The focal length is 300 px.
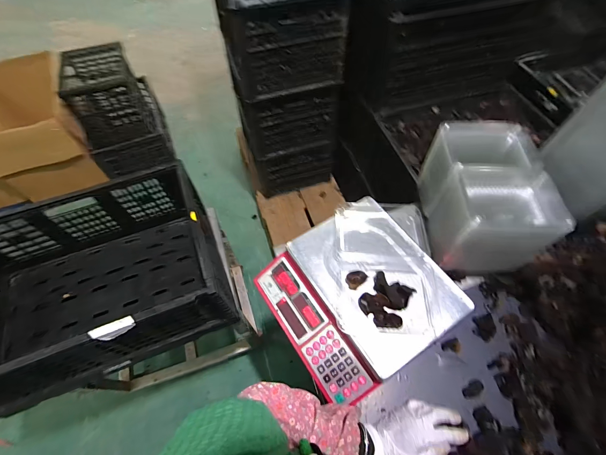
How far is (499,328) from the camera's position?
24.17 inches

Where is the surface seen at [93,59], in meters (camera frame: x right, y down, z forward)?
(-1.055, -0.844, 1.528)

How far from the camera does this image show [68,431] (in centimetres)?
119.4

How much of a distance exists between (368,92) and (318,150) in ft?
1.279

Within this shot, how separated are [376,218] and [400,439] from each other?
38.1cm

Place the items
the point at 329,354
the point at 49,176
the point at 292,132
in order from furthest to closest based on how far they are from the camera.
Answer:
the point at 49,176 → the point at 292,132 → the point at 329,354

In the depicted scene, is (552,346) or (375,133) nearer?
(552,346)

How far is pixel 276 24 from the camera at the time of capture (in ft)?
2.913

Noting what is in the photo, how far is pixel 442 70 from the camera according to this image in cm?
99.0

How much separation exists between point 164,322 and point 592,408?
2.663 feet

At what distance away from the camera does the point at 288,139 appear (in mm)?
1281

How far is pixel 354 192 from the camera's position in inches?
55.31

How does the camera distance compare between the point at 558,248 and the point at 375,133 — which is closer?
the point at 558,248

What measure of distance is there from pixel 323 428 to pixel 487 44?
3.815 feet

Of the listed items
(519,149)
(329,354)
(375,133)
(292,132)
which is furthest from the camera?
(292,132)

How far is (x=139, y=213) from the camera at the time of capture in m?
0.876

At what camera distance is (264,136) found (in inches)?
49.01

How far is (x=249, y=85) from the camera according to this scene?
1.020 meters

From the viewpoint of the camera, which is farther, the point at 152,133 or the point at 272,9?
the point at 152,133

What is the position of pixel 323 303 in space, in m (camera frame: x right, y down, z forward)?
(0.038, 0.141, 0.561)

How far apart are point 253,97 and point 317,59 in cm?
25.1

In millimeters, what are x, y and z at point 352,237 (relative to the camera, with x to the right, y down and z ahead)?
(97, 21, 600)

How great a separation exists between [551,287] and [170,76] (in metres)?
2.552
